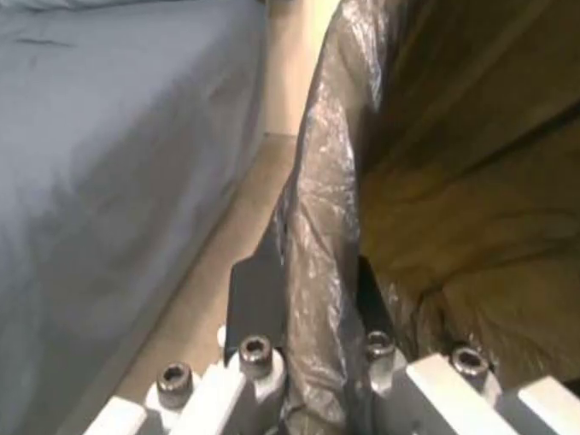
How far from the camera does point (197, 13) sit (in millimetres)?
751

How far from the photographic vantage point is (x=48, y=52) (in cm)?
66.1

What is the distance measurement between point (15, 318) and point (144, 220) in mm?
192

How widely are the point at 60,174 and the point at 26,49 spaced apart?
0.370m

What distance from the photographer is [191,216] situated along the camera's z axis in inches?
25.04

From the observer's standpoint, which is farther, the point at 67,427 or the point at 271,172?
the point at 271,172

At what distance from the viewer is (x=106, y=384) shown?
1.614 ft

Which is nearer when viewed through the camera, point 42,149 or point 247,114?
point 42,149

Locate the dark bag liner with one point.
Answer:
(327, 206)

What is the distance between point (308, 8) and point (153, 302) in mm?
599

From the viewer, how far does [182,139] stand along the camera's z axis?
598 millimetres

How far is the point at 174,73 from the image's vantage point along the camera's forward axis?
599 mm

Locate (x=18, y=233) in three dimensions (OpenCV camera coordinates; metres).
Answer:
(-0.249, 0.011, 0.368)

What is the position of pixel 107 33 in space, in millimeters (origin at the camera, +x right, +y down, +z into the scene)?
(-310, -234, 702)

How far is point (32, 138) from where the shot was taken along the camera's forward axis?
1.510 ft

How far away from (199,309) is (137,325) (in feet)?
0.605

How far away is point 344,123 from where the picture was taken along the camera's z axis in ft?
0.383

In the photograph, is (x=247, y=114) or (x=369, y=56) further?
(x=247, y=114)
